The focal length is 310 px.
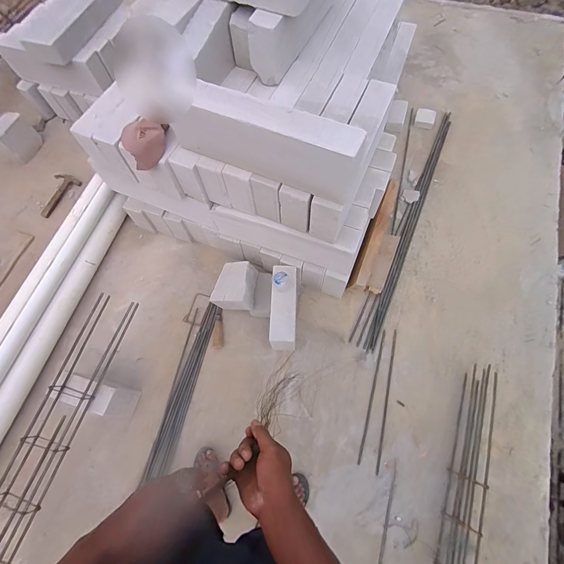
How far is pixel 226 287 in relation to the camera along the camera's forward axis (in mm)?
1499

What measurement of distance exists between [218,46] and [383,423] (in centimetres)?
169.1

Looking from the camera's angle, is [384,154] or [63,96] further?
[63,96]

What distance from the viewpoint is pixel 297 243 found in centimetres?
134.9

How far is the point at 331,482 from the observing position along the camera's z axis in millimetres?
1286

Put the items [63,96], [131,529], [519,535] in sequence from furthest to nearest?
1. [63,96]
2. [519,535]
3. [131,529]

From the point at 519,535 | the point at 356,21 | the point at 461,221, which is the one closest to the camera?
the point at 519,535

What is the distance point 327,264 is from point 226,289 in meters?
0.500

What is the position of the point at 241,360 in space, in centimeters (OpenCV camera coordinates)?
(-19.4, 37.5, 148.3)

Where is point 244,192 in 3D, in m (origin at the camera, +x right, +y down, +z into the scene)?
(-0.140, -0.332, 1.154)

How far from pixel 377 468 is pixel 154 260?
1.533m

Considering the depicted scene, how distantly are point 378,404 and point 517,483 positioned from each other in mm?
594

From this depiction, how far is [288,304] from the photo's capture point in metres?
1.366

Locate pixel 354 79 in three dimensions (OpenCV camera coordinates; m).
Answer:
(0.300, -0.837, 1.280)

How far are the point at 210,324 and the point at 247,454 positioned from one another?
1.140m

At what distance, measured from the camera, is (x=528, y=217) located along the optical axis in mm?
1798

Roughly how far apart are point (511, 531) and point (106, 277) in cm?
217.5

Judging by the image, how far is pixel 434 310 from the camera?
5.139 feet

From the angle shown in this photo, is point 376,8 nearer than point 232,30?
No

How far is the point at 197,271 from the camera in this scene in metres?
1.730

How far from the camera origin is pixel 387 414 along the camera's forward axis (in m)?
1.366

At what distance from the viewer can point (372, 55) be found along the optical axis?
4.433ft

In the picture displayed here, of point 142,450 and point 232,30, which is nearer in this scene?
point 232,30
